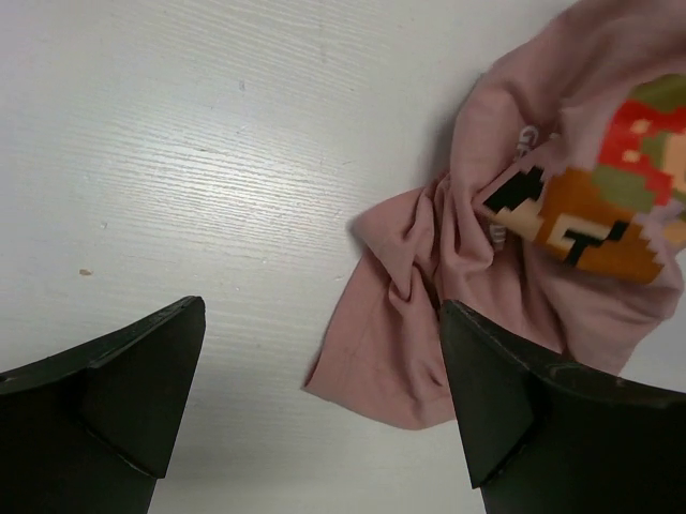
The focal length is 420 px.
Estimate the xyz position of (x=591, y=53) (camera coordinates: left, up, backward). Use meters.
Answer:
(-0.164, 0.133, -0.266)

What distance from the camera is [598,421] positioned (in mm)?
58

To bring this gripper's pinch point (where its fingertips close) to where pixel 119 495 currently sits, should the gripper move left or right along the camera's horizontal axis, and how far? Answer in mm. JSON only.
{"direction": "left", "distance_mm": 43}

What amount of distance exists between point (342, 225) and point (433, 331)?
0.322ft

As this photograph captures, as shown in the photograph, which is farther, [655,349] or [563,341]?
[655,349]

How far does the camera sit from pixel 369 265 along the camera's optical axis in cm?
30.1

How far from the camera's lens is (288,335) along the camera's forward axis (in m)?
0.283

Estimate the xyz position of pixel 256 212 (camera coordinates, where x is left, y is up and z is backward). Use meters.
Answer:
(0.051, 0.032, -0.277)

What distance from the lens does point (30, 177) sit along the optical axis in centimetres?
23.4

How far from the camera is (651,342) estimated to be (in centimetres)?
40.8

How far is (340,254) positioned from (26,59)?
0.714 ft

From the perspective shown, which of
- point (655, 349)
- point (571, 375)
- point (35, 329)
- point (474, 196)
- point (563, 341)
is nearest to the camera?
point (571, 375)

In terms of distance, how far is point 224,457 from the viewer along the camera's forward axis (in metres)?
0.267

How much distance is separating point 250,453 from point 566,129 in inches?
11.23

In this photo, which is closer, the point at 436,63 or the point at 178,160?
the point at 178,160

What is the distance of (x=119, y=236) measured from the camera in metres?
0.249

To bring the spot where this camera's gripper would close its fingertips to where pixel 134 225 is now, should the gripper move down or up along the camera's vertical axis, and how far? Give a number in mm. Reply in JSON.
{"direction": "up", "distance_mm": 38}

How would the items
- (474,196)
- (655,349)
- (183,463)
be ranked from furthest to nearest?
(655,349), (474,196), (183,463)

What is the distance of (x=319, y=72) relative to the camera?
0.295 metres

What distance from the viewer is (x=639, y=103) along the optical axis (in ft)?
0.784

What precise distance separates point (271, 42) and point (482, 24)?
0.604 feet

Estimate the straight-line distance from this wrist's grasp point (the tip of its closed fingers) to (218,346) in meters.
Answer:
0.141

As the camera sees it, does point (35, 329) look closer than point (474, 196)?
Yes

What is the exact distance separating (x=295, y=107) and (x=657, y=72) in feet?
0.715

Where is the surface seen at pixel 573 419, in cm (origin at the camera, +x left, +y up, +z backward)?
(-3.7, -2.5, -6.5)

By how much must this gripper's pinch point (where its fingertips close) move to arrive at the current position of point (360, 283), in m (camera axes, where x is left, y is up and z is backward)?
(-0.024, 0.001, -0.149)

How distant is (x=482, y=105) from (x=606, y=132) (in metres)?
0.079
